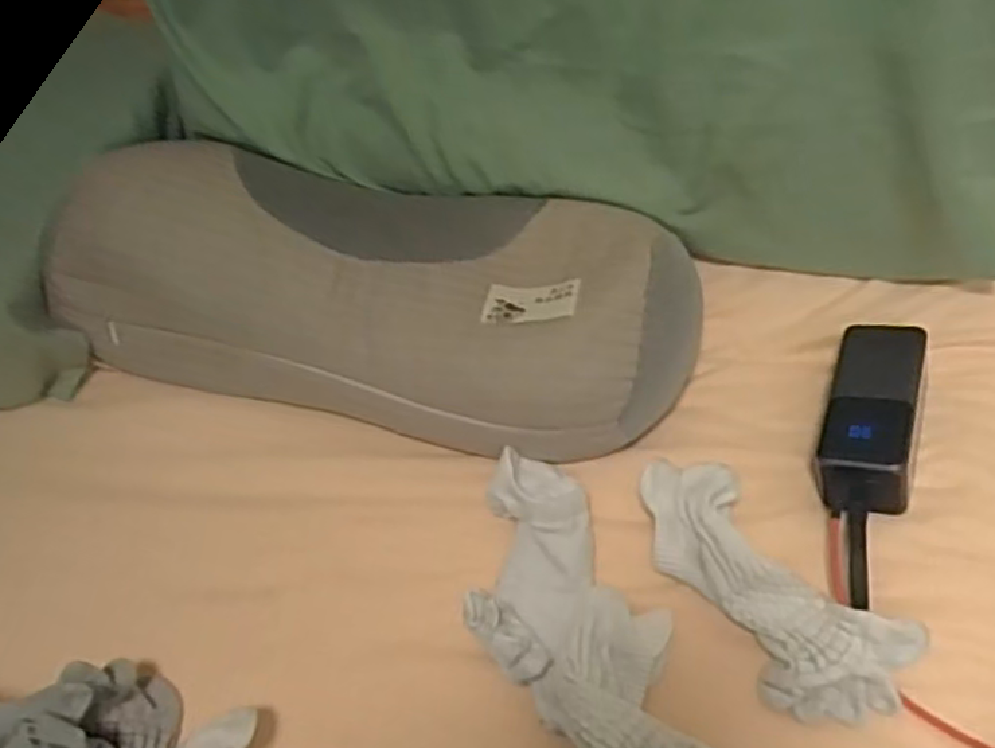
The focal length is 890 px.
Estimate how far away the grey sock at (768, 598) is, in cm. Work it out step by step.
Edges: (638, 490), (899, 702)
Real size ≈ 19.6 cm
Size in the image = √((899 - 638)² + (702 - 490)²) = 336 px
Distance from the camera = focal length × real size / size in the image = 890 × 19.6 / 336 = 51.9 cm
